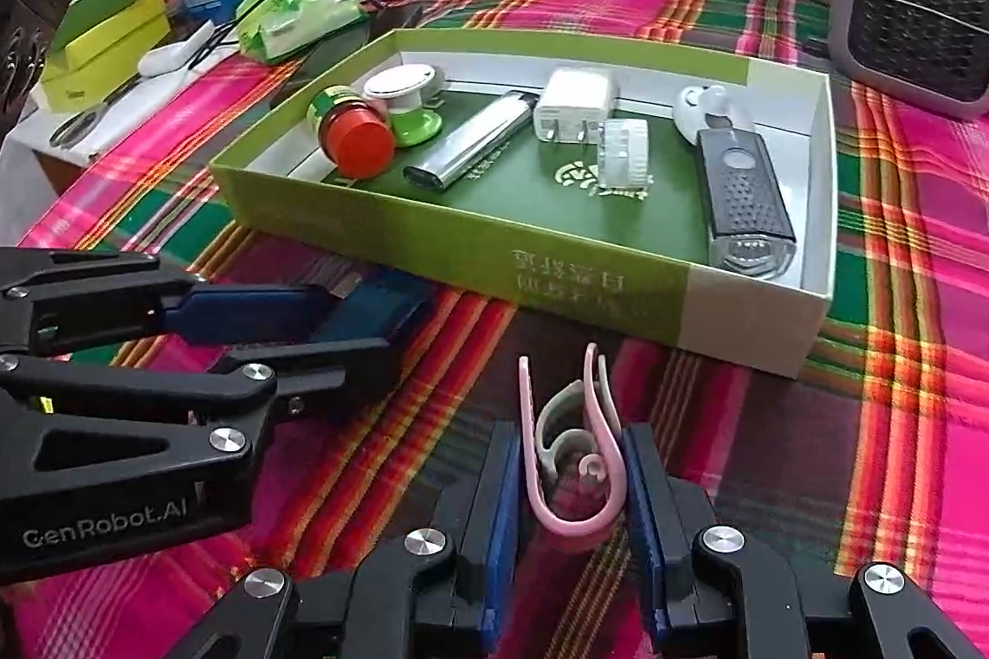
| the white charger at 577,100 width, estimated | 3 centimeters |
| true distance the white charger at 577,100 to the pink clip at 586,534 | 18 centimeters |
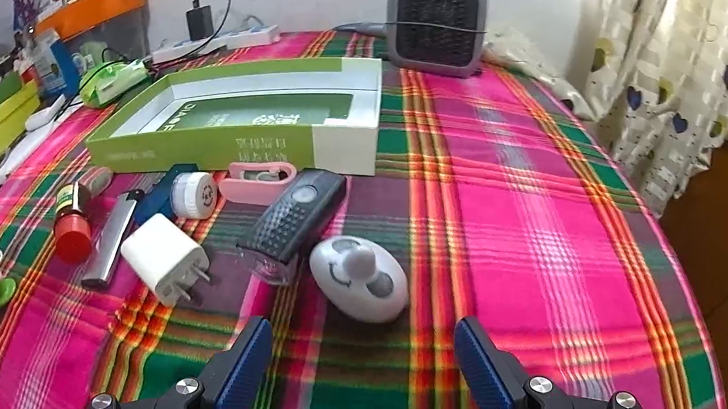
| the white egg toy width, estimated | 4 centimeters |
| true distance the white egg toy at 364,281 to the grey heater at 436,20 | 33 centimeters |
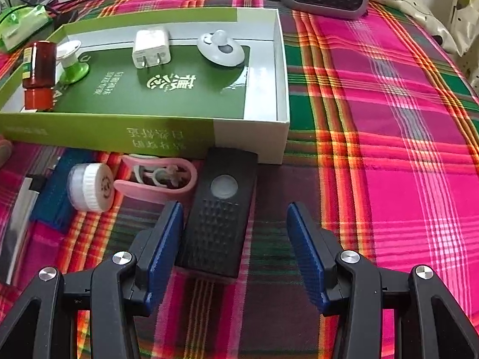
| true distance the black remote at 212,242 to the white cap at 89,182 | 7 centimeters |
